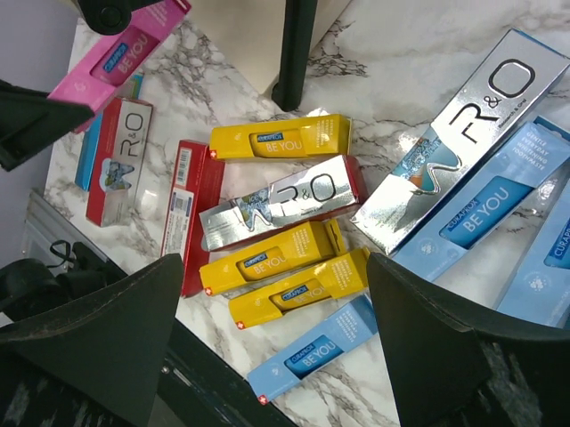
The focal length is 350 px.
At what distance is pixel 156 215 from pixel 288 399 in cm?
30.5

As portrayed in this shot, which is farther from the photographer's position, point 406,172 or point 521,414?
point 406,172

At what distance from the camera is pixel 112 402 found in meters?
0.089

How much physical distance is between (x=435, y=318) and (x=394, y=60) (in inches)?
12.00

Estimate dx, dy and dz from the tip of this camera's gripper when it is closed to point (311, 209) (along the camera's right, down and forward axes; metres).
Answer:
(0.028, -0.025, 0.180)

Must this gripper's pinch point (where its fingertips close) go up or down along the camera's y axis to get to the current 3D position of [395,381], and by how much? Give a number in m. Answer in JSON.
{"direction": "down", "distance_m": 0.034}

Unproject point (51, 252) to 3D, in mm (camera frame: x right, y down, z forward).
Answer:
(-420, 66, 616)

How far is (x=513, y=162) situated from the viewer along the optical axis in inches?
10.02

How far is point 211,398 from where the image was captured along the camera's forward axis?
0.462m

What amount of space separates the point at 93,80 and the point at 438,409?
0.370 m

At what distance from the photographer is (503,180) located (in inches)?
10.32

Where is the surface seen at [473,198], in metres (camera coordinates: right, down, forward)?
(0.145, -0.013, 0.271)

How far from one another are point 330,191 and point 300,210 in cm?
3.6

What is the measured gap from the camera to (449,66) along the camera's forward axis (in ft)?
0.991

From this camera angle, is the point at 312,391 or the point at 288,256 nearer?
the point at 288,256

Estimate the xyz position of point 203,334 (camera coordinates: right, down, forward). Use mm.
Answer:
(-112, 159, 467)

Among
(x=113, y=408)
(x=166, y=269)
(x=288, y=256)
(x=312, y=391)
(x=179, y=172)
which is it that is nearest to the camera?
(x=113, y=408)

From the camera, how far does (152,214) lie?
0.511 m

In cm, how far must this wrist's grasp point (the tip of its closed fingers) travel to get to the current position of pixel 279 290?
21.5

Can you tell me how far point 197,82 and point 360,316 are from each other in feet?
1.159

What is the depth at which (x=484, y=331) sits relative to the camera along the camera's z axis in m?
0.067

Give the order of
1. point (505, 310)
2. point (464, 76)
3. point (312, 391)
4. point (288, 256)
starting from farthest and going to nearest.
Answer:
point (312, 391), point (288, 256), point (464, 76), point (505, 310)

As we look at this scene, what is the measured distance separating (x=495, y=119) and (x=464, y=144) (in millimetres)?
26

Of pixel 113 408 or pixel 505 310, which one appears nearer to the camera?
pixel 113 408

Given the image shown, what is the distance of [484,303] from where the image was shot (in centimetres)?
29.4

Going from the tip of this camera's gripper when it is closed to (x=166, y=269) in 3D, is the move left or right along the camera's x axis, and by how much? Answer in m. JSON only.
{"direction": "left", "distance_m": 0.038}

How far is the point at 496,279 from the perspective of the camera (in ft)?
0.947
